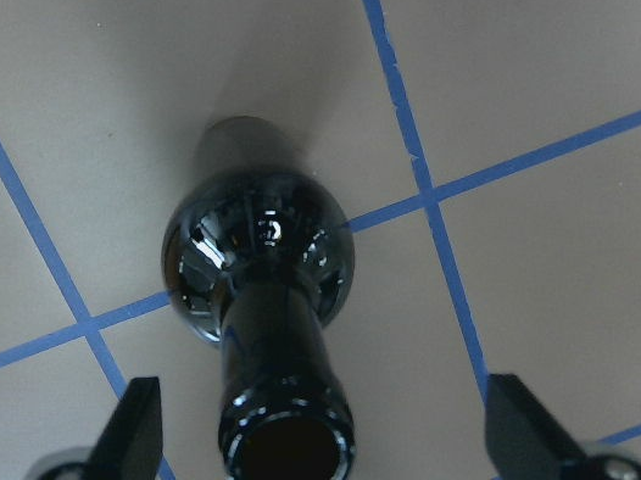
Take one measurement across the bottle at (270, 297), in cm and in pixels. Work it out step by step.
Actual size ≈ 6.3 cm
Opposite edges: (171, 299), (345, 297)
Size in the image = sqrt((345 - 171)^2 + (299 - 297)^2) = 174 px
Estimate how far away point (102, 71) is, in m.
0.330
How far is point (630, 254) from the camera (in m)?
0.394
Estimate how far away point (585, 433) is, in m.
0.434
